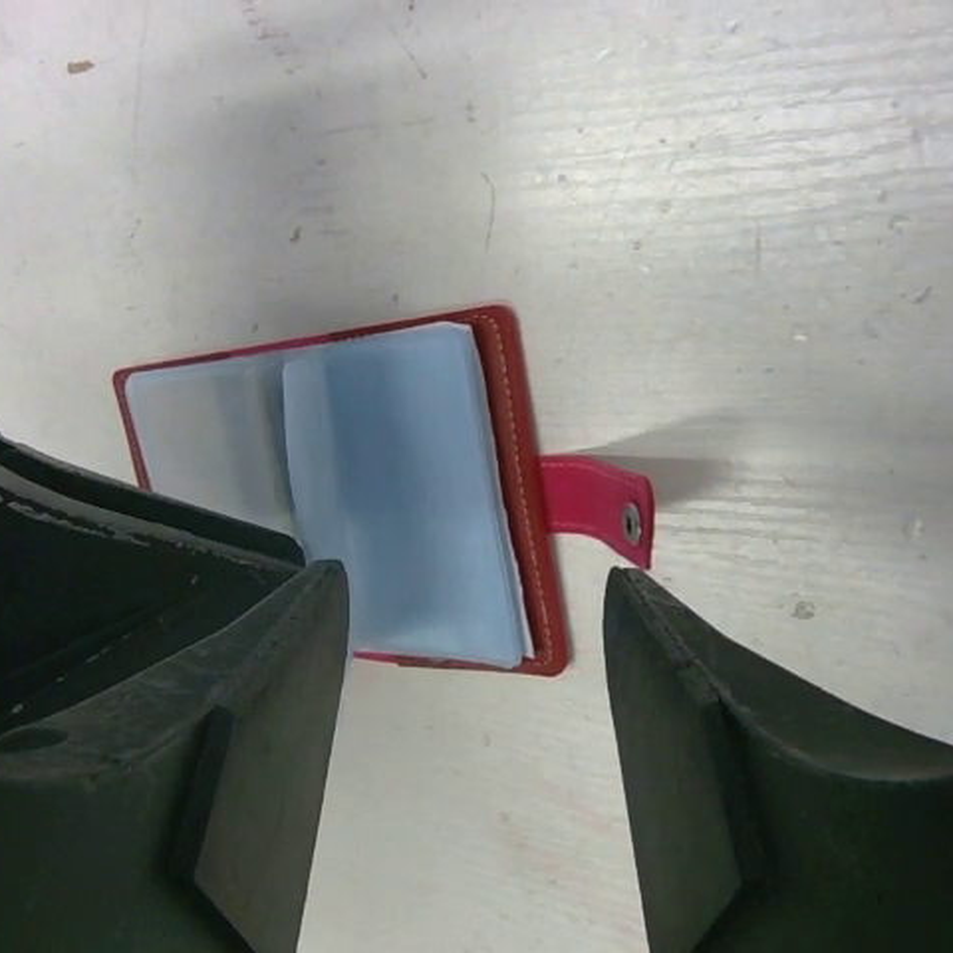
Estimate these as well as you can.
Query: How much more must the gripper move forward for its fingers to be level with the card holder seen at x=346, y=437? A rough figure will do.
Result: 90 millimeters
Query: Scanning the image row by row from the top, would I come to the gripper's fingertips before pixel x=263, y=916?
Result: yes
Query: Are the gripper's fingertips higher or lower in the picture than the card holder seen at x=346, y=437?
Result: lower
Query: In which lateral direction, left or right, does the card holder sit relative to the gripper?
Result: left
